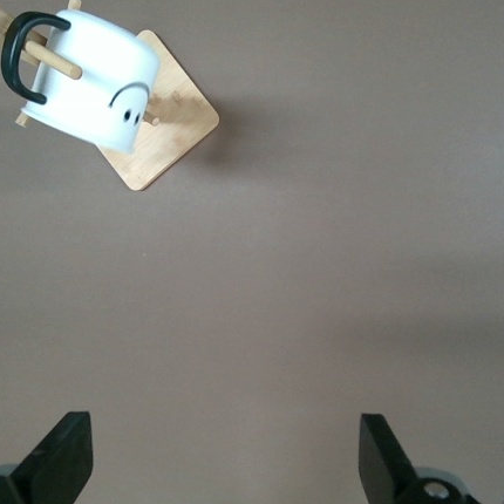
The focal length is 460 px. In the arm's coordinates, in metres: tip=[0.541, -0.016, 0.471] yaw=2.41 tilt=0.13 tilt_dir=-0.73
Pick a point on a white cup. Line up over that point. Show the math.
White cup: pixel (99, 108)
Going straight down, the gripper lands at: (291, 280)
Error right in the image ≈ -0.128 m
Error up in the image ≈ 0.168 m
Image right, in the arm's axes = (cos(yaw), sin(yaw)) = (cos(2.41), sin(2.41)) = (-0.744, 0.668)
Image up, in the arm's axes = (-sin(yaw), cos(yaw)) = (-0.668, -0.744)
Move = error right × image right + error up × image up = -0.128 × (-0.744, 0.668) + 0.168 × (-0.668, -0.744) = (-0.017, -0.210) m
New position = tip + move = (0.541, -0.016) + (-0.017, -0.210) = (0.524, -0.226) m
Length of the move = √((-0.017)² + (-0.210)²) = 0.211 m
Lined up already (within 0.02 m)? 0.211 ≥ 0.02, so no
